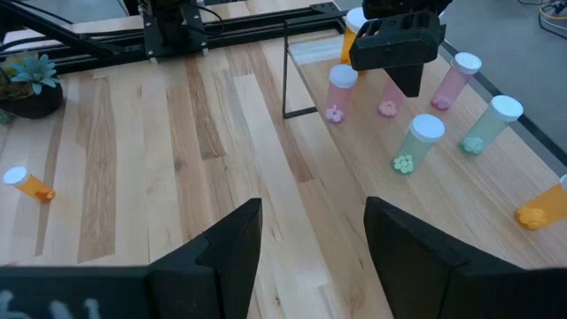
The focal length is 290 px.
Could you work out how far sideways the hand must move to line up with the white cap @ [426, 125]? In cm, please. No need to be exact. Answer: 11 right
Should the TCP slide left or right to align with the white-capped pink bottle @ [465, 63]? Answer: right
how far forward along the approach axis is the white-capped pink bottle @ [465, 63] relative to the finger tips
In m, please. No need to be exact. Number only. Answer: 0.21
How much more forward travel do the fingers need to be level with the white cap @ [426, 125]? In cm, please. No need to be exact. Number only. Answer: 14
